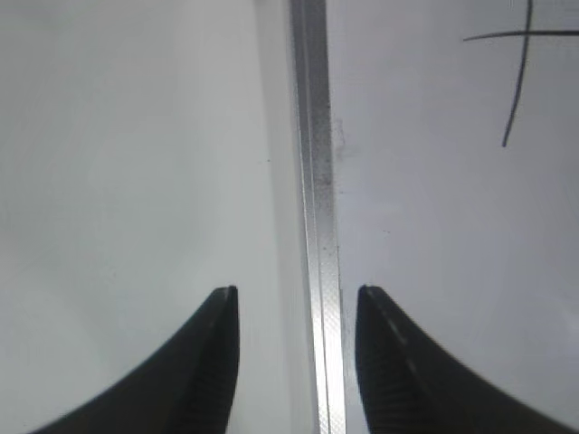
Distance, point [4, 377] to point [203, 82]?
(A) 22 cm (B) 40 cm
A

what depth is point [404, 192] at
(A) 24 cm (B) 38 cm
A

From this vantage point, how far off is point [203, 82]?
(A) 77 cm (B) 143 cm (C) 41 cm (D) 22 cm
D

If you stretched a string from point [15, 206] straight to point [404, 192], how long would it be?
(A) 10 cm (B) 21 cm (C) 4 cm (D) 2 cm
B

